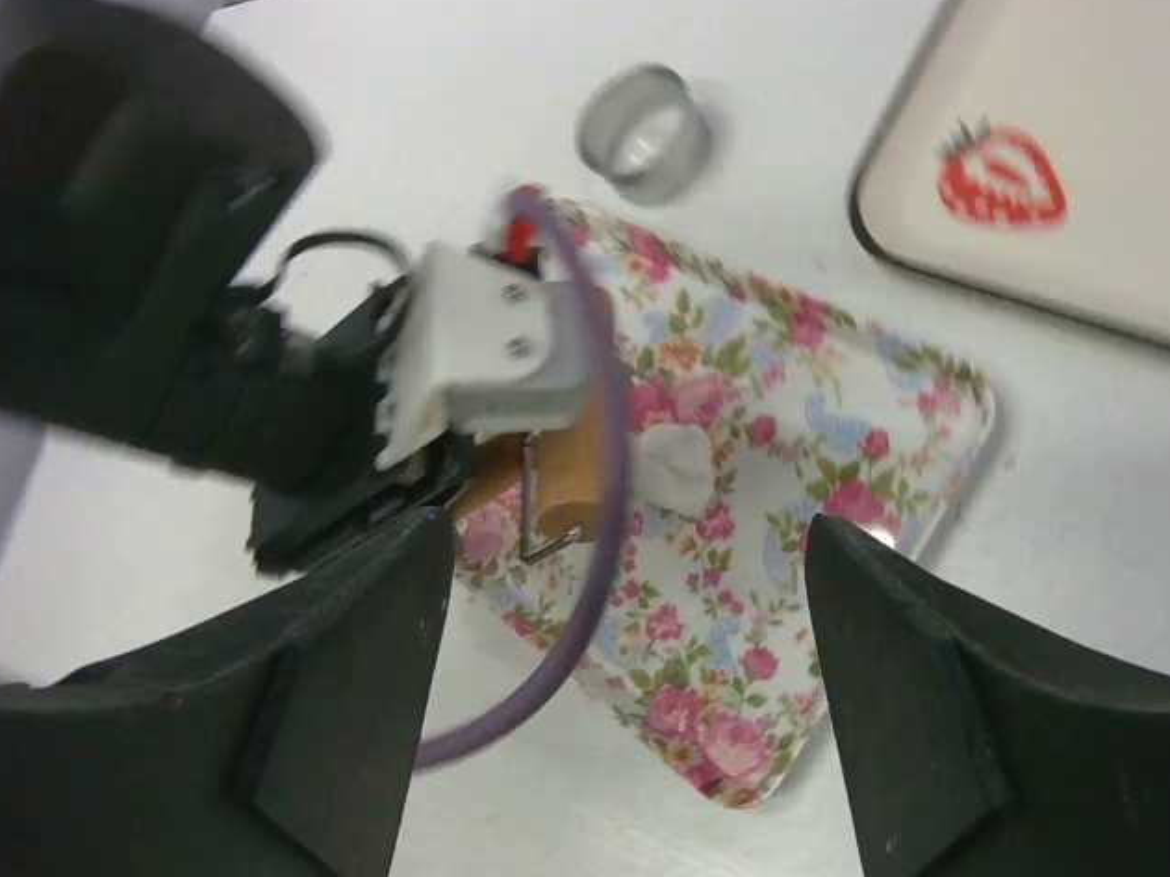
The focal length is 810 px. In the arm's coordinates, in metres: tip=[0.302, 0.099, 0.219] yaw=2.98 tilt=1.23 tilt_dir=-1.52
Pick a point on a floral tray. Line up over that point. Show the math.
Floral tray: at (842, 414)
Going straight down, the gripper lands at: (901, 611)
Gap right in the picture ≈ -0.019 m
Gap up in the picture ≈ 0.089 m
Picture right, in the arm's axes = (cos(yaw), sin(yaw)) = (cos(2.98), sin(2.98)) = (-0.987, 0.161)
Picture up, in the arm's axes = (-sin(yaw), cos(yaw)) = (-0.161, -0.987)
Move = gap right · picture right + gap up · picture up = -0.019 · (-0.987, 0.161) + 0.089 · (-0.161, -0.987) = (0.004, -0.091) m
Target = tip + move = (0.302, 0.099) + (0.004, -0.091) = (0.306, 0.008) m
Distance to move = √(0.004² + (-0.091)²) = 0.091 m
Lined up already (within 0.02 m)? 0.091 ≥ 0.02, so no
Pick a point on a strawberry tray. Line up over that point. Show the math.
Strawberry tray: at (1104, 125)
Going straight down, the gripper lands at: (901, 611)
Gap right in the picture ≈ 0.105 m
Gap up in the picture ≈ 0.200 m
Picture right, in the arm's axes = (cos(yaw), sin(yaw)) = (cos(2.98), sin(2.98)) = (-0.987, 0.161)
Picture up, in the arm's axes = (-sin(yaw), cos(yaw)) = (-0.161, -0.987)
Move = gap right · picture right + gap up · picture up = 0.105 · (-0.987, 0.161) + 0.200 · (-0.161, -0.987) = (-0.136, -0.180) m
Target = tip + move = (0.302, 0.099) + (-0.136, -0.180) = (0.166, -0.081) m
Distance to move = √((-0.136)² + (-0.180)²) = 0.226 m
Lined up already (within 0.02 m)? 0.226 ≥ 0.02, so no
